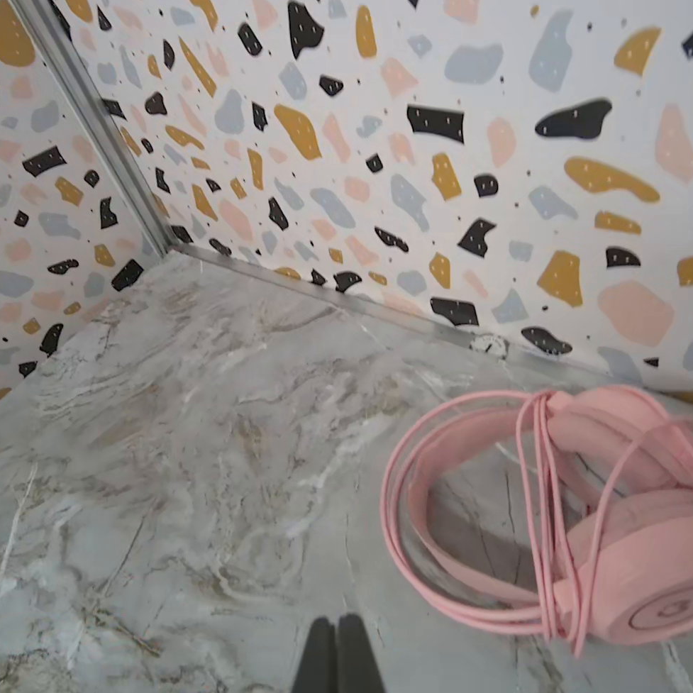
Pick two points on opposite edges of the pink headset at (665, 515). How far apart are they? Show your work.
True size ≈ 12.8 cm
Edges: (646, 642), (681, 416)
Size in pixels = √((681 − 646)² + (642 − 416)²) = 229 px
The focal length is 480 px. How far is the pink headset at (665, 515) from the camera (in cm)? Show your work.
Distance from the camera = focal length × true size / size in pixels = 480 × 12.8 / 229 = 26.8 cm
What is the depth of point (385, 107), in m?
0.42
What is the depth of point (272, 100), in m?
0.49
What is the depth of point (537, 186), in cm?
38.3
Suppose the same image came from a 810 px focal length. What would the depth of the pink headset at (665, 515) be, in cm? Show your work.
Distance from the camera = focal length × true size / size in pixels = 810 × 12.8 / 229 = 45.3 cm
